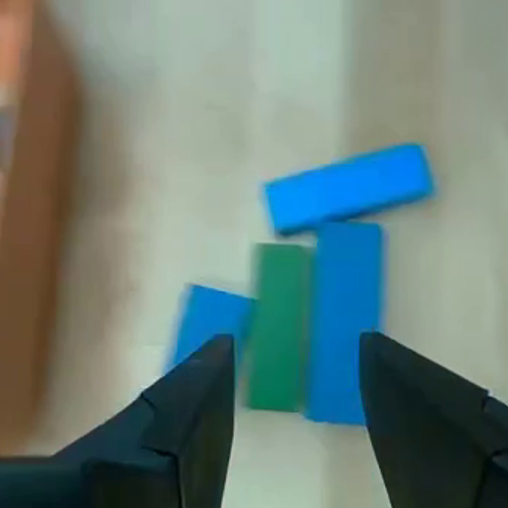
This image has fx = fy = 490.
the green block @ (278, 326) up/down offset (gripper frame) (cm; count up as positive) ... -4.2
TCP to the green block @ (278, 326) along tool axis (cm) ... 10.7
